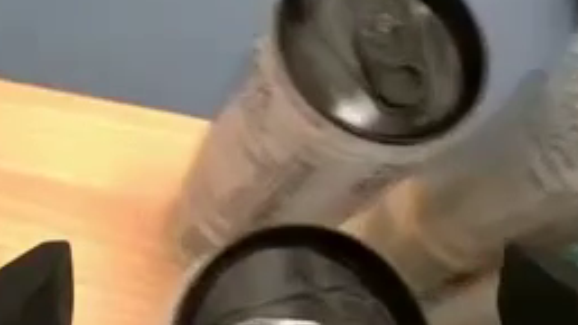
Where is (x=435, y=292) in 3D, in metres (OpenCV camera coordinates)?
(0.058, 0.052, 0.302)

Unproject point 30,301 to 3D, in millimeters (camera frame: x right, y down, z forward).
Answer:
(-30, 16, 81)

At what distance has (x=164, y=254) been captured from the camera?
29.7 centimetres

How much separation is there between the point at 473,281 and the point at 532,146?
0.074 meters

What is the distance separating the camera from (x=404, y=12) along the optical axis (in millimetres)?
181

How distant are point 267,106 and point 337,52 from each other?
0.021m

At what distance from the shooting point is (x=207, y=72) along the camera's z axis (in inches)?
15.00

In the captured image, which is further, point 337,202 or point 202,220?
point 202,220

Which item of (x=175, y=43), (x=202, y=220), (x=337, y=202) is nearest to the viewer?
(x=337, y=202)

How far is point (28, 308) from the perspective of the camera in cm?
8.0

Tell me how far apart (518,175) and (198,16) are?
0.218m

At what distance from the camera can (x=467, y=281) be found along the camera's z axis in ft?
0.937

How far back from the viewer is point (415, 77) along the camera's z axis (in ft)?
0.583

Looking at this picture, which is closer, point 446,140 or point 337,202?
point 446,140

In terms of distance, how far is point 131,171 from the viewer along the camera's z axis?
0.306 m

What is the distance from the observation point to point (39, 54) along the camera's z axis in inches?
14.01

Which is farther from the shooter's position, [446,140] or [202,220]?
[202,220]

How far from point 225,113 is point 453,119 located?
67 millimetres

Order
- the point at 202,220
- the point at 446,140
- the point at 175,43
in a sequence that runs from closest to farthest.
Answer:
the point at 446,140
the point at 202,220
the point at 175,43

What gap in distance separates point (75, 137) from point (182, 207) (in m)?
0.061

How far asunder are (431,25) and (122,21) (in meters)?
0.233

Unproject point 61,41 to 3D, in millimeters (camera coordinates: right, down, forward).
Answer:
(-116, -62, 362)

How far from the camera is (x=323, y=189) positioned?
0.189m
